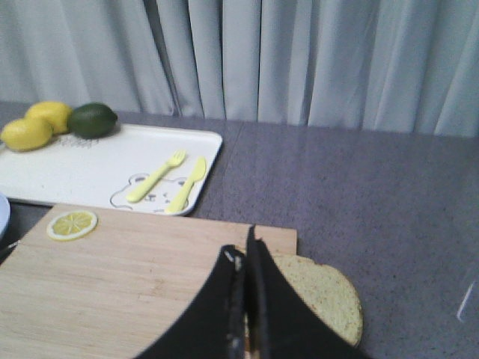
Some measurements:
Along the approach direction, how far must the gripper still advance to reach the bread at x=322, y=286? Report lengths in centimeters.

21.5 cm

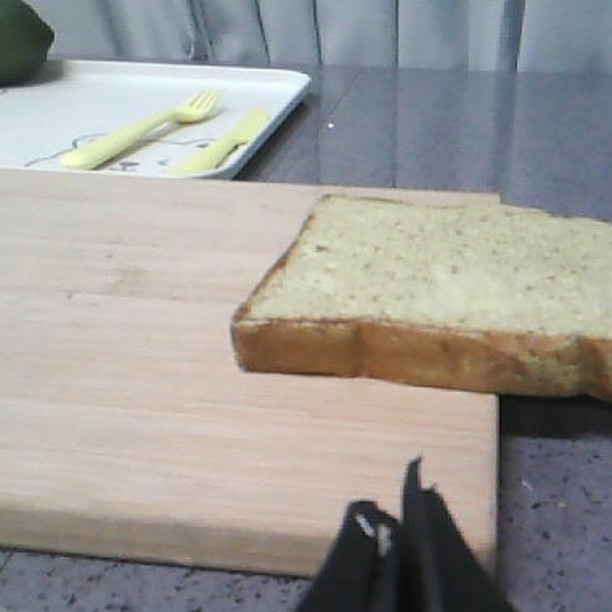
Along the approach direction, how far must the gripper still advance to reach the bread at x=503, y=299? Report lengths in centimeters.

14.9 cm

